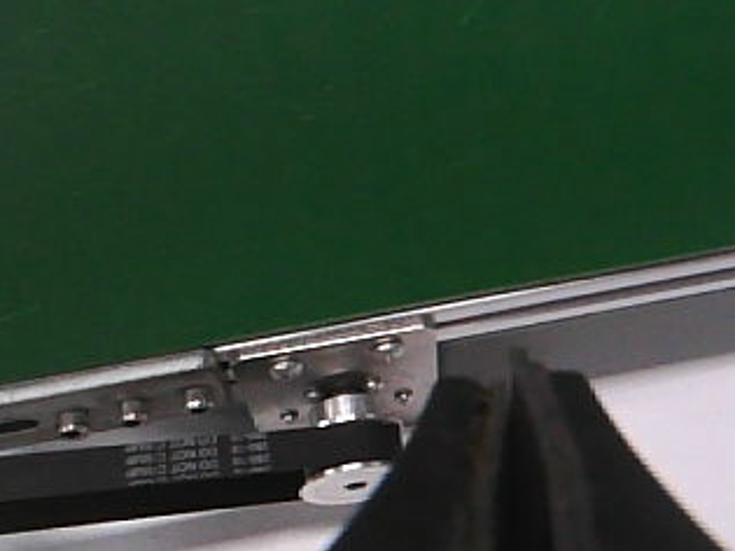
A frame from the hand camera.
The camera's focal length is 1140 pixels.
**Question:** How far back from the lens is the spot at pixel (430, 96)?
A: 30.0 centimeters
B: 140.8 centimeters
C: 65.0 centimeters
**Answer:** A

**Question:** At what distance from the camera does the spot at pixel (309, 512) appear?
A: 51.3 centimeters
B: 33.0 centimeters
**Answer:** B

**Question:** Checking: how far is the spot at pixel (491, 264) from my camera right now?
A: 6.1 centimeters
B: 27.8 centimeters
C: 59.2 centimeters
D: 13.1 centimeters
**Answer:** B

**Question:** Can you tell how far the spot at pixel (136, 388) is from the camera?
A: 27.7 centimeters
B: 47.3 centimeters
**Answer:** A

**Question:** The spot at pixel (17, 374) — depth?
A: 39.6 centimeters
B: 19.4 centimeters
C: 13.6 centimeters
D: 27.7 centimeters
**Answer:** D

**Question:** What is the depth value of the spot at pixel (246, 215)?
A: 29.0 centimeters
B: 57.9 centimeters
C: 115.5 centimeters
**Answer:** A

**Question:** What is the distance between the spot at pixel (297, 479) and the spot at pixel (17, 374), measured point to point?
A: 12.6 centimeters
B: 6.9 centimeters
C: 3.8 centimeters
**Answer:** B

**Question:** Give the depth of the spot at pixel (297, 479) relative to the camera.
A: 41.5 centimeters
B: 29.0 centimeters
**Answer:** B

